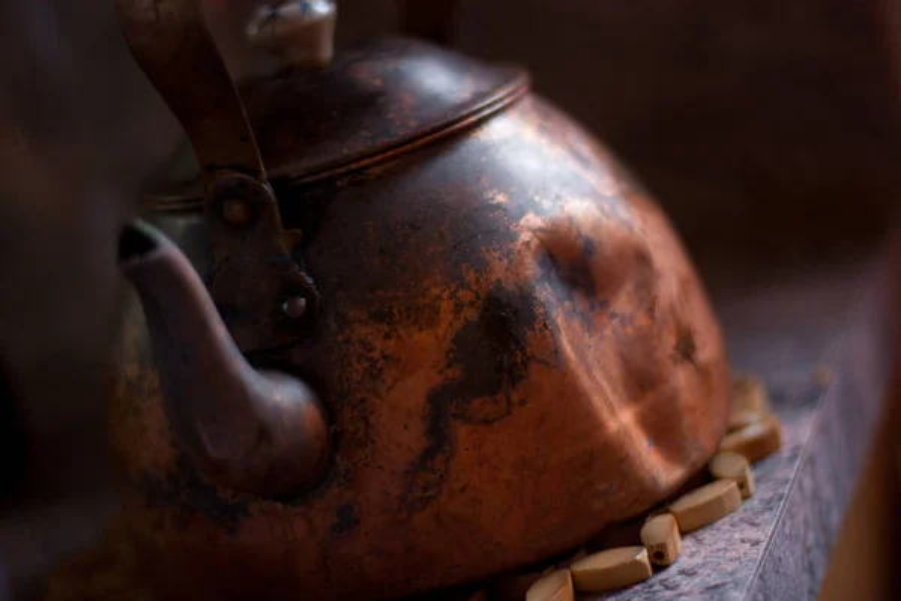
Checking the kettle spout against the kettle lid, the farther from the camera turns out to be the kettle lid.
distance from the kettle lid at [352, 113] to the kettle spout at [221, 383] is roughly 12 centimetres
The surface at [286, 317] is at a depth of 48 centimetres.
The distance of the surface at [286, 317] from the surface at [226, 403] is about 5 centimetres.
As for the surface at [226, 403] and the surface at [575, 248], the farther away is the surface at [575, 248].
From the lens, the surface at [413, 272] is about 49 centimetres away.
